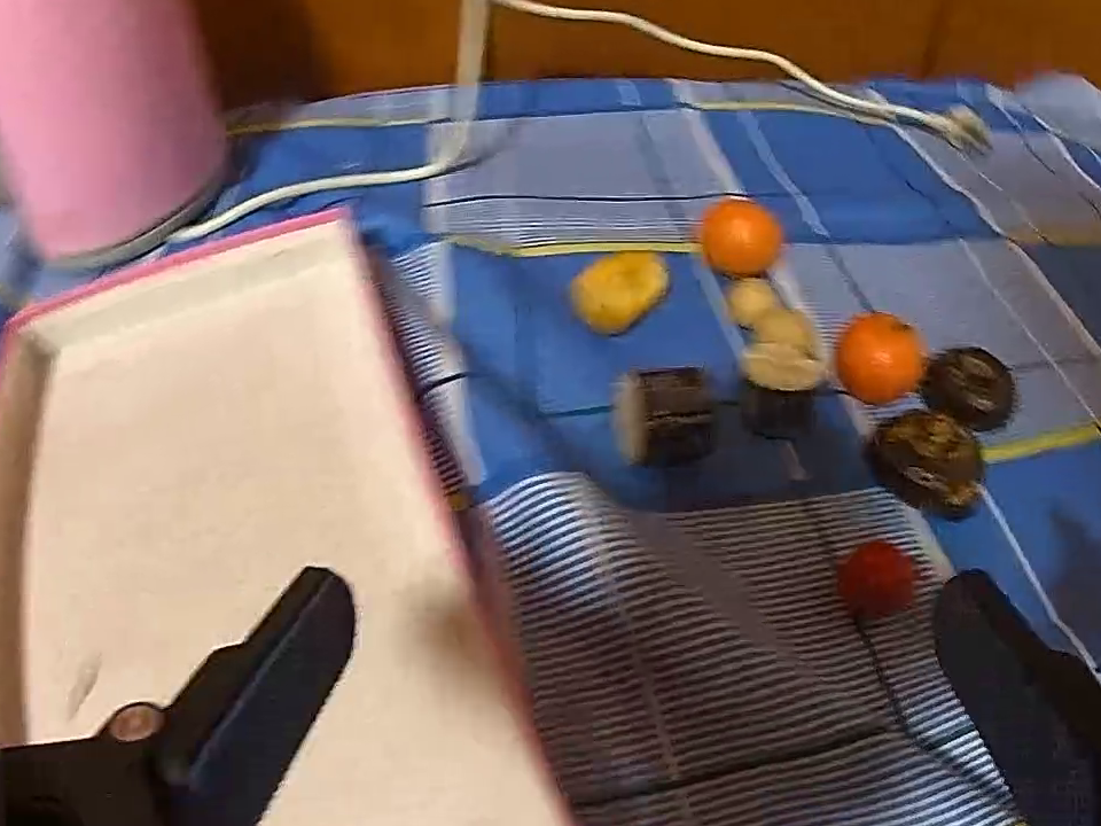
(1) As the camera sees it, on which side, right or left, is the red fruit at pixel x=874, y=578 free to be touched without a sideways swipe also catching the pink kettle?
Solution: right
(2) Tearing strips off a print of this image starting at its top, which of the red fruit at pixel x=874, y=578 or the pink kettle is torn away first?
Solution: the pink kettle
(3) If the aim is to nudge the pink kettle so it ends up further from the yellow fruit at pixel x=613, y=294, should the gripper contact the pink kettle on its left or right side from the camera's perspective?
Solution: right
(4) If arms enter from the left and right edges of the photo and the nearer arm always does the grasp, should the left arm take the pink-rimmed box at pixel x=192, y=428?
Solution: yes
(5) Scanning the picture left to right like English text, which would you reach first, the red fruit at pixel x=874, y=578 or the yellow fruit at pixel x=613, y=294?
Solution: the yellow fruit
